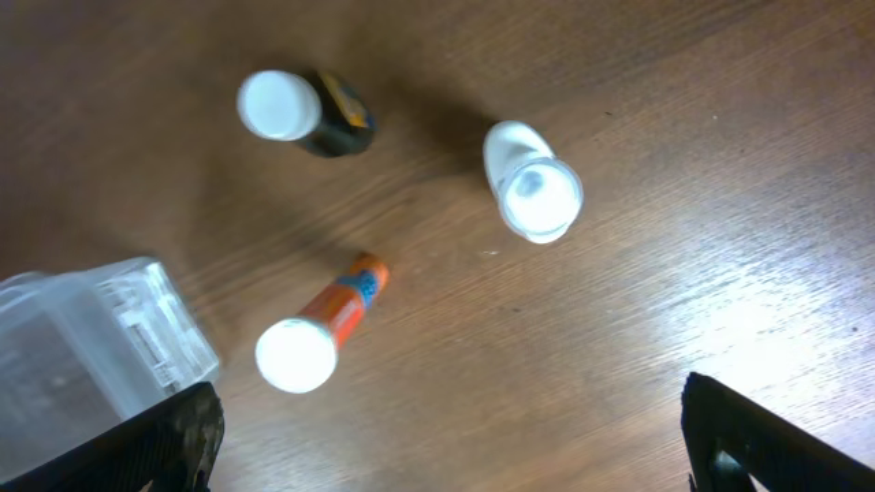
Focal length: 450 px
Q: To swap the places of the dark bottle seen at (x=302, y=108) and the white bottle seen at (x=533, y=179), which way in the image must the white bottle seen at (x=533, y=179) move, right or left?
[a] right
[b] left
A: [b] left
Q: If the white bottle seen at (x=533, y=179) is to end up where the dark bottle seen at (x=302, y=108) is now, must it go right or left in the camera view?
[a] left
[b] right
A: [a] left
